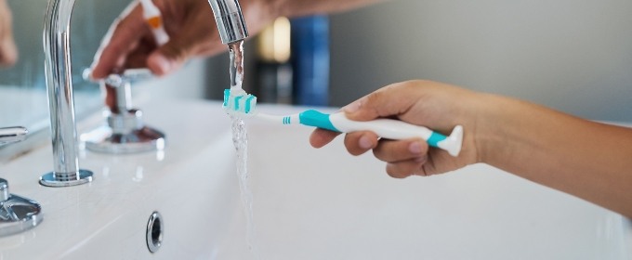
**Along its longest axis, how long is the toothbrush at (343, 123)? Reply in plain English.**
5.8 in or so.

**Given the faucet base at (124, 140) and the toothbrush at (343, 123), return the one closer to the camera. Reply in plain English.**
The toothbrush sits closer.

**What's the span of the faucet base at (124, 140) along its longest direction? Reply in plain English.**
Maybe 2.5 in.

